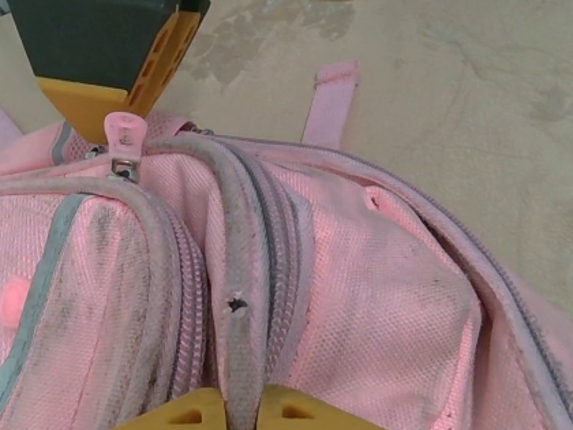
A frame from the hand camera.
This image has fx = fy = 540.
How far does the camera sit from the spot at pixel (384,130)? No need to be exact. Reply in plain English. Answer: 31 cm, roughly.
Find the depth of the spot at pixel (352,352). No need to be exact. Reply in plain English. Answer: About 11 cm from the camera.
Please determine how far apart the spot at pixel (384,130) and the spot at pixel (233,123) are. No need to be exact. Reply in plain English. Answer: Around 11 cm.
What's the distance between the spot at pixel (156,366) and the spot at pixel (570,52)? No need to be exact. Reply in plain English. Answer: Roughly 29 cm.
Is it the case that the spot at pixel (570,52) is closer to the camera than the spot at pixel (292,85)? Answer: yes
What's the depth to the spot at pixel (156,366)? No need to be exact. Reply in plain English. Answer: 10 cm from the camera.
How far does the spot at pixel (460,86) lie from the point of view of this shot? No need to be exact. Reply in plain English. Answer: Estimated at 31 cm.
